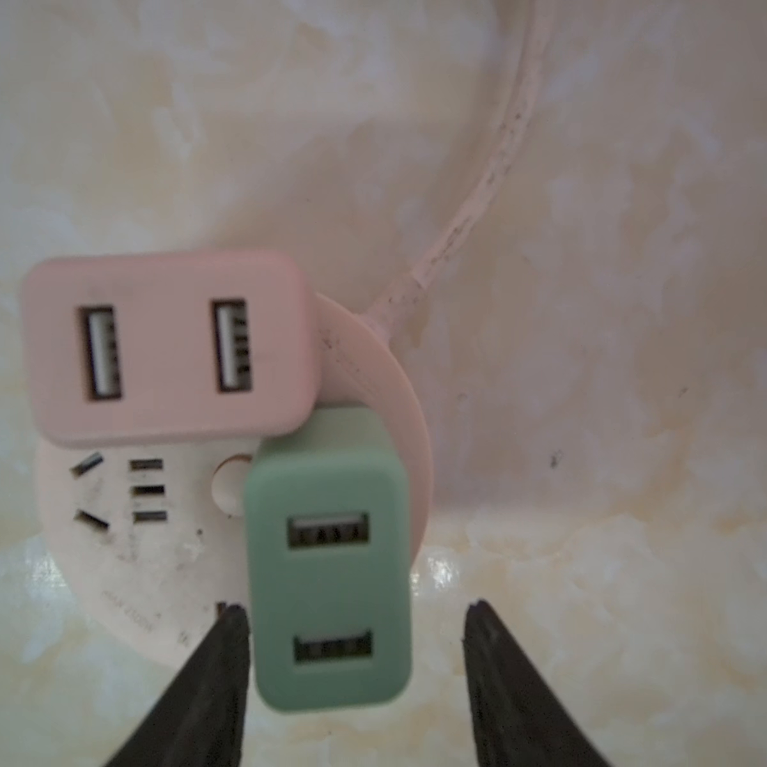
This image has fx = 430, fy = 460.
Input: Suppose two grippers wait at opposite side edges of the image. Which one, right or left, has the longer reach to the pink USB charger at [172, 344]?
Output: Right.
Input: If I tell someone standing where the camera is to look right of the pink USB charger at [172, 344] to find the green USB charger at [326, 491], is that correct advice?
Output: Yes.
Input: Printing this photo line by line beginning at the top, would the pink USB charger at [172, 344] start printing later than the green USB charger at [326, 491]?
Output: No.
